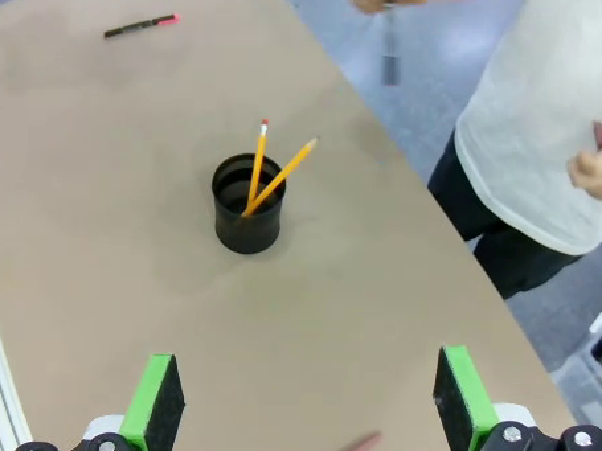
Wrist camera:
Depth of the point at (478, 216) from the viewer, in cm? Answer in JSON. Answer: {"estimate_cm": 86.1}
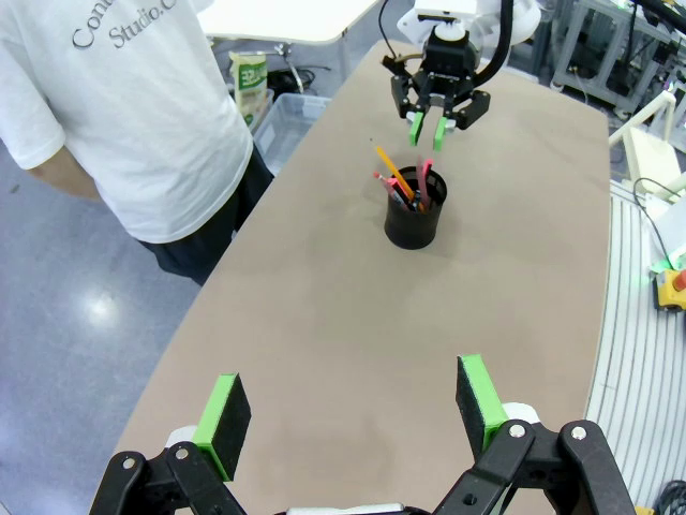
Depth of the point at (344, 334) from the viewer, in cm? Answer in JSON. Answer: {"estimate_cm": 53.5}
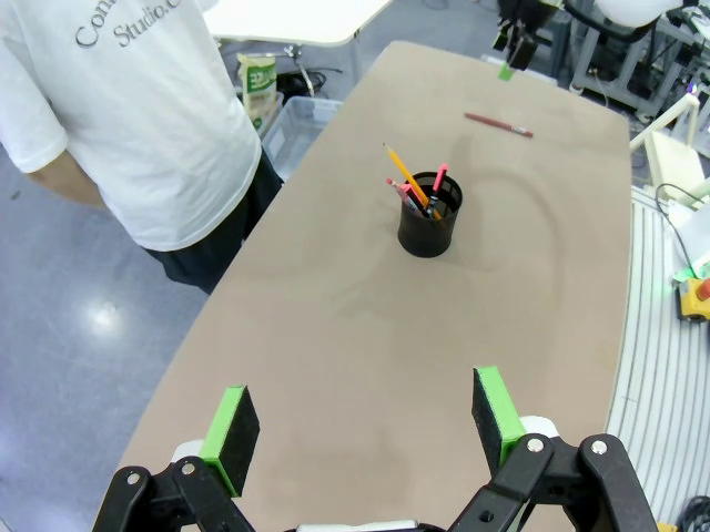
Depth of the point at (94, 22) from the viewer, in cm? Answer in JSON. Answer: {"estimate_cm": 38.3}
